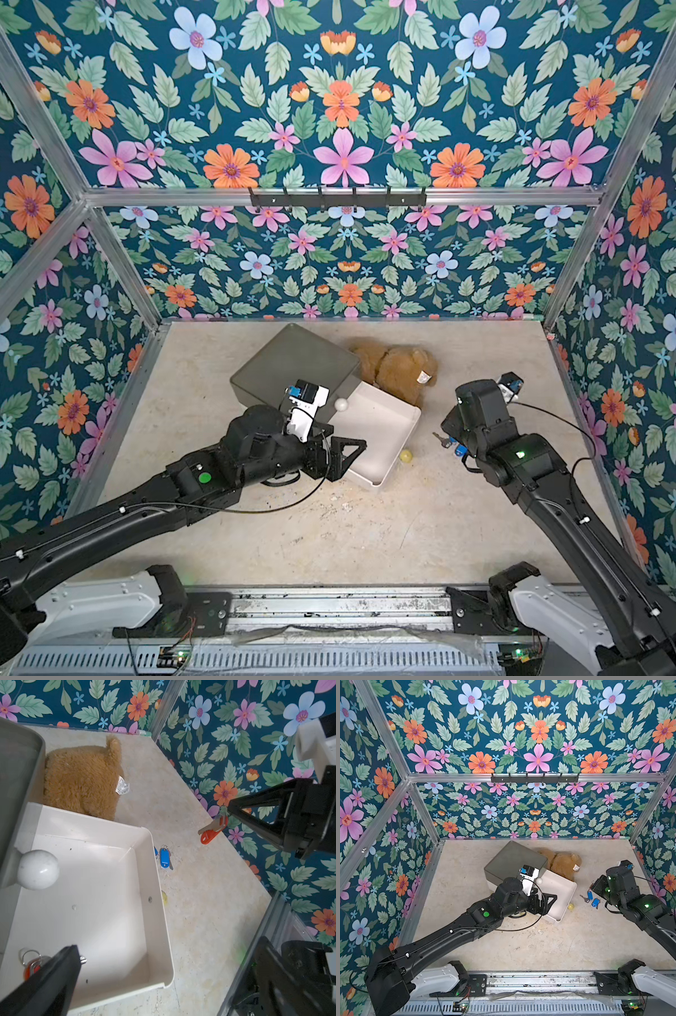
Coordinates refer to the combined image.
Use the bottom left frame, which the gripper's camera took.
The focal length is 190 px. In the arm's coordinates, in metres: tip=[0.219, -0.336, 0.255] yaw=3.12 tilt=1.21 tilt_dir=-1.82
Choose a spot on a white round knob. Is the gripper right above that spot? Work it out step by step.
White round knob: at (38, 869)
Where the gripper would land: (94, 986)
Offset right in the picture ≈ -0.078 m
Offset up in the picture ≈ 0.054 m
Picture right, in the arm's axes = (cos(yaw), sin(yaw)) = (cos(3.12), sin(3.12)) = (-1.000, 0.022)
Picture up, in the arm's axes = (-sin(yaw), cos(yaw)) = (-0.022, -1.000)
Move = offset right * picture right + offset up * picture up = -0.078 * (-1.000, 0.022) + 0.054 * (-0.022, -1.000) = (0.077, -0.056) m
Target = tip + move = (0.219, -0.336) + (0.077, -0.056) = (0.296, -0.392) m
Length of the move = sqrt(0.077^2 + (-0.056)^2) = 0.095 m
Lined up (within 0.02 m)? 0.095 >= 0.02, so no
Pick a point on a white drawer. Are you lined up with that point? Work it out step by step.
White drawer: at (100, 897)
Where the gripper would land: (94, 986)
Offset right in the picture ≈ -0.016 m (measured in the arm's xy plane; from this camera angle, the point appears right of the landing spot)
Offset up in the picture ≈ 0.095 m
Picture right, in the arm's axes = (cos(yaw), sin(yaw)) = (cos(3.12), sin(3.12)) = (-1.000, 0.022)
Picture up, in the arm's axes = (-sin(yaw), cos(yaw)) = (-0.022, -1.000)
Move = offset right * picture right + offset up * picture up = -0.016 * (-1.000, 0.022) + 0.095 * (-0.022, -1.000) = (0.014, -0.095) m
Target = tip + move = (0.219, -0.336) + (0.014, -0.095) = (0.233, -0.431) m
Length of the move = sqrt(0.014^2 + (-0.095)^2) = 0.096 m
Lined up (within 0.02 m)? 0.096 >= 0.02, so no
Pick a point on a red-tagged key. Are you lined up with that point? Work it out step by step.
Red-tagged key: at (212, 833)
Where the gripper would land: (94, 986)
Offset right in the picture ≈ 0.085 m
Offset up in the picture ≈ 0.147 m
Picture right, in the arm's axes = (cos(yaw), sin(yaw)) = (cos(3.12), sin(3.12)) = (-1.000, 0.022)
Picture up, in the arm's axes = (-sin(yaw), cos(yaw)) = (-0.022, -1.000)
Move = offset right * picture right + offset up * picture up = 0.085 * (-1.000, 0.022) + 0.147 * (-0.022, -1.000) = (-0.088, -0.145) m
Target = tip + move = (0.219, -0.336) + (-0.088, -0.145) = (0.131, -0.481) m
Length of the move = sqrt((-0.088)^2 + (-0.145)^2) = 0.170 m
Lined up (within 0.02 m)? 0.170 >= 0.02, so no
